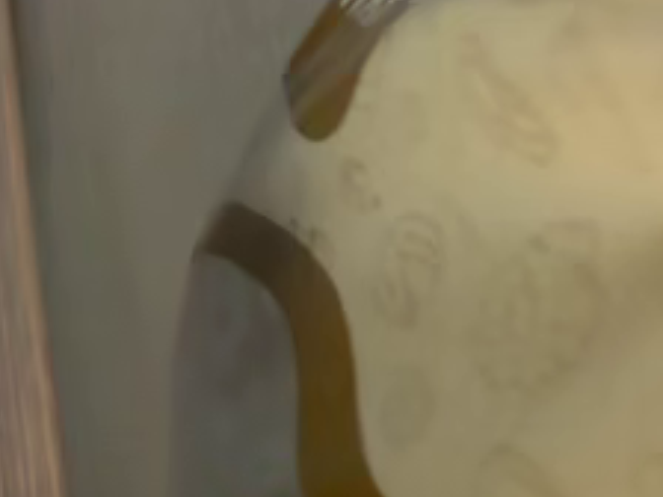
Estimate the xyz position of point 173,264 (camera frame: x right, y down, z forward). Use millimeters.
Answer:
(-55, 6, 327)

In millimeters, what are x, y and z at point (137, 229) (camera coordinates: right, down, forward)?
(-69, -7, 336)

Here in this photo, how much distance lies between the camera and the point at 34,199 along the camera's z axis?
353mm

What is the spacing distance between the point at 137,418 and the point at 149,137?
0.102m

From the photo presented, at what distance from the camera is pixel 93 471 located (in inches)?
12.23

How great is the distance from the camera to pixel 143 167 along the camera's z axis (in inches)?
13.52

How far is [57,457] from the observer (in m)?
0.310

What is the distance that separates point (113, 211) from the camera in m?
0.341

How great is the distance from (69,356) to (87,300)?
0.020 m

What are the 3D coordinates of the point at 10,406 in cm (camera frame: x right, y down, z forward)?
(-10.0, 4.9, 29.4)

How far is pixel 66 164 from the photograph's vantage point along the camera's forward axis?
354mm

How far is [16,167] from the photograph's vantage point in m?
0.345

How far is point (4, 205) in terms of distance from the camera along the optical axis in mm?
327

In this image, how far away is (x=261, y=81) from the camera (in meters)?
0.340
